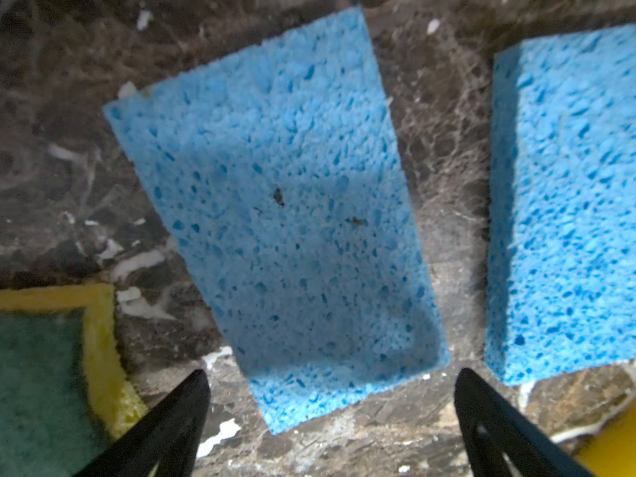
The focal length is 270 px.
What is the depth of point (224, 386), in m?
0.12
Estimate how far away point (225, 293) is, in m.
0.09
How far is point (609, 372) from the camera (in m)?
0.14
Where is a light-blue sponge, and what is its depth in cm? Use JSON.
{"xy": [605, 100], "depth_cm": 8.7}
